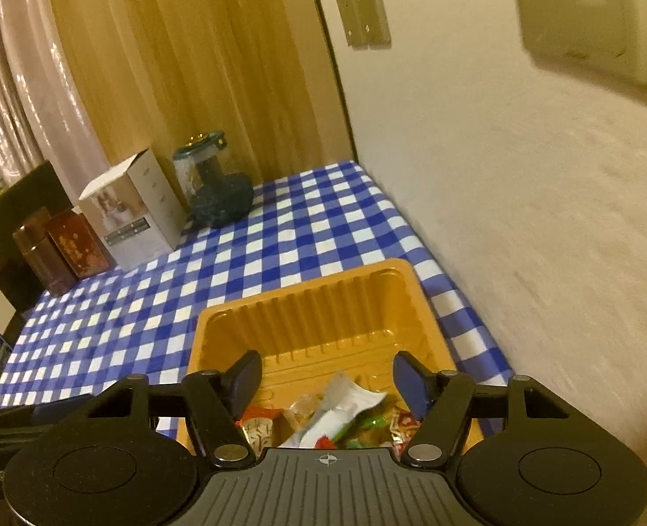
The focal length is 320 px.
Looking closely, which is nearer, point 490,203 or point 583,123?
point 583,123

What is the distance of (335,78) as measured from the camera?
590 mm

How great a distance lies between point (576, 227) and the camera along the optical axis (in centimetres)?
14.3

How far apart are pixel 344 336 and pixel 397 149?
260 mm

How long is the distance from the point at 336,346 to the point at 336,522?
0.296 metres

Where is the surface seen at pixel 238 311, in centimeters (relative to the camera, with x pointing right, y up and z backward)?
(-8.5, -4.8, -32.0)

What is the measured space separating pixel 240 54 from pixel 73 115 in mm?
379

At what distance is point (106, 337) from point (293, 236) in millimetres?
354

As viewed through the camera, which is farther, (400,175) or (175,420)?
(400,175)

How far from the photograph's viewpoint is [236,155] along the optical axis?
0.649 metres

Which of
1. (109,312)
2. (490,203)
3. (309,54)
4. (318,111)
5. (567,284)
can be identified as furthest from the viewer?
(318,111)

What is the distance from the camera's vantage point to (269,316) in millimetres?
324

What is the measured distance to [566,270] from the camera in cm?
16.0

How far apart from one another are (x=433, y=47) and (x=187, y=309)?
441 millimetres

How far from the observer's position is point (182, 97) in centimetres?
55.2

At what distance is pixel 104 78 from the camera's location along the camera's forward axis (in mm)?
480

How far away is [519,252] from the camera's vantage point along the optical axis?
21.1 cm

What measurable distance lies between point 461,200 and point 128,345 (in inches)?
18.63

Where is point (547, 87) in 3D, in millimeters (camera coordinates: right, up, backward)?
(118, 95, -127)

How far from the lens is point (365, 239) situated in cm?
46.1

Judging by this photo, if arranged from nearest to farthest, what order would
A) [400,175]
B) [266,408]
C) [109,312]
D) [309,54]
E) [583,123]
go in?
[583,123] < [266,408] < [400,175] < [109,312] < [309,54]

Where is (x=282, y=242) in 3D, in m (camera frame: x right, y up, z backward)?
(-0.063, 0.032, -0.511)

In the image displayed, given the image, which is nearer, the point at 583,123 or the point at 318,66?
the point at 583,123
